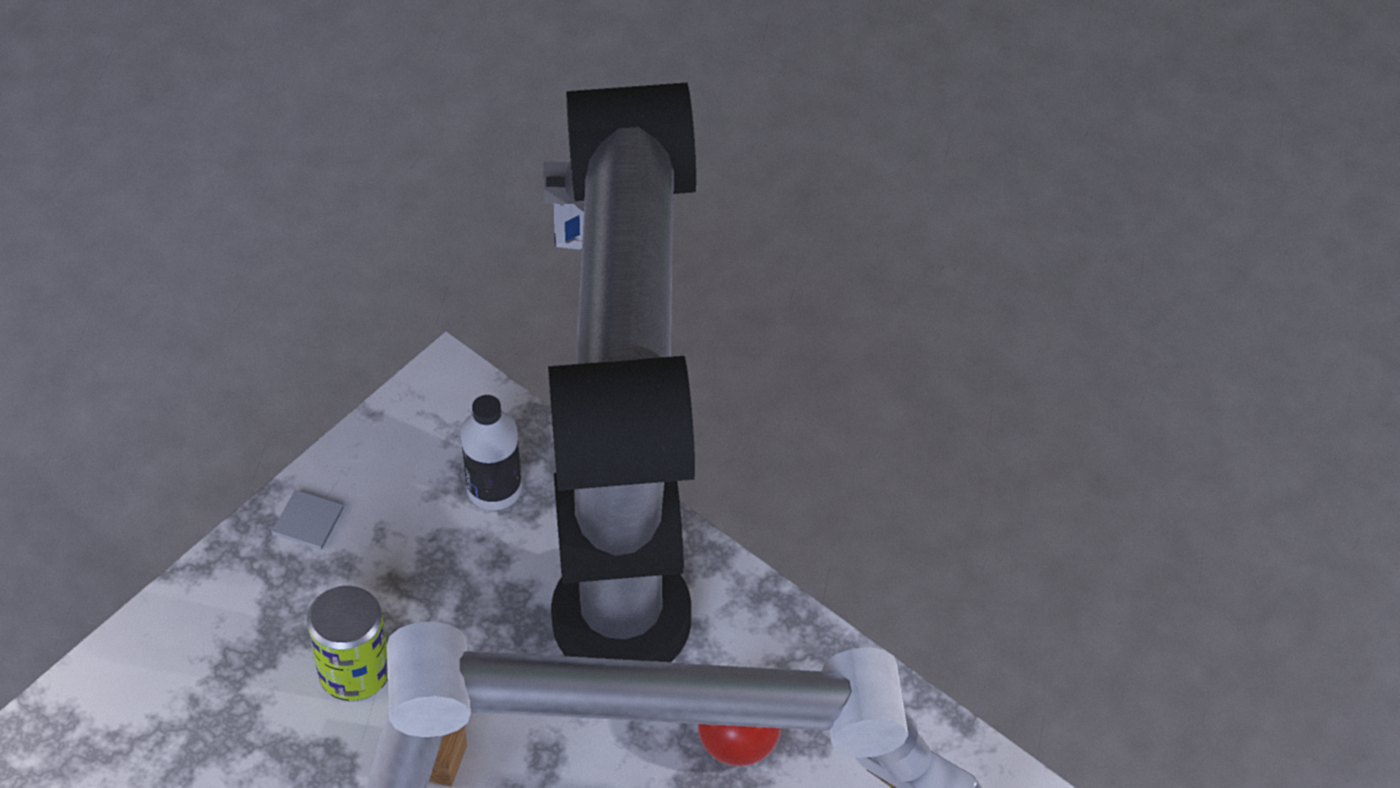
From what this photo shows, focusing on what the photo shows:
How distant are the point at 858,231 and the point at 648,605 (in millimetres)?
1410

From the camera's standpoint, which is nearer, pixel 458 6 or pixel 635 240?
pixel 635 240

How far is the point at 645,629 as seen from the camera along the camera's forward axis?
2900 mm

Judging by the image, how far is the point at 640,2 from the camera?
14.595ft

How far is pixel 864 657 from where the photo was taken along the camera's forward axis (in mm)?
2500

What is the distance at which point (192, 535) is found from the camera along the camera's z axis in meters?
3.856

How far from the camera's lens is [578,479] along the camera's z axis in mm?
2453

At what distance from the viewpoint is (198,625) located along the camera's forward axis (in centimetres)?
294.8

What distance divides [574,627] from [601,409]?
52.6 cm

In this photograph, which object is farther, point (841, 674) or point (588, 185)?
point (588, 185)

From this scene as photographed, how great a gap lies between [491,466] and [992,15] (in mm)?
1743

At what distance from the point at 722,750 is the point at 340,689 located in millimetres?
394

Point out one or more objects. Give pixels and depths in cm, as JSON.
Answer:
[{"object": "tile", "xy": [308, 519], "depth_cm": 301.8}, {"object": "can", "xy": [348, 642], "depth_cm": 280.8}]

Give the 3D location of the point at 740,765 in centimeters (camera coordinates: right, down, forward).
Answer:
(4.0, 36.7, 282.2)

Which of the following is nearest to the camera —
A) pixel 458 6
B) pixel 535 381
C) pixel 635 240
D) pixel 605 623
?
pixel 635 240

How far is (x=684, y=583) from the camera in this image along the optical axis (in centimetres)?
294.1

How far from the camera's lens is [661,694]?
2.431m

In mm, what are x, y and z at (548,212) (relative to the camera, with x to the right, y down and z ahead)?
(-223, -267, 4195)
